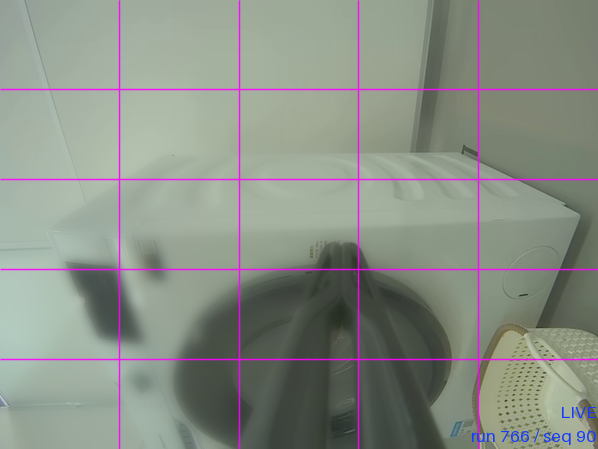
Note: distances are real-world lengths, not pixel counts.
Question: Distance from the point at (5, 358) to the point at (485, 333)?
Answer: The point at (485, 333) and the point at (5, 358) are 173.9 cm apart.

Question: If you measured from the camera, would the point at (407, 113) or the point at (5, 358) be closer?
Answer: Comparing the point at (407, 113) and the point at (5, 358), the smaller distance from the camera belongs to the point at (407, 113).

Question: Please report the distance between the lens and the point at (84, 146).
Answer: The scene depth at the point at (84, 146) is 102.5 cm.

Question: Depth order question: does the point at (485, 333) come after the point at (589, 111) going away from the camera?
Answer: Yes.

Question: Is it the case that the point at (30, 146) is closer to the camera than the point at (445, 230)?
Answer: No.

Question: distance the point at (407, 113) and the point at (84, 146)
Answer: The actual distance between the point at (407, 113) and the point at (84, 146) is close to 101.9 cm.

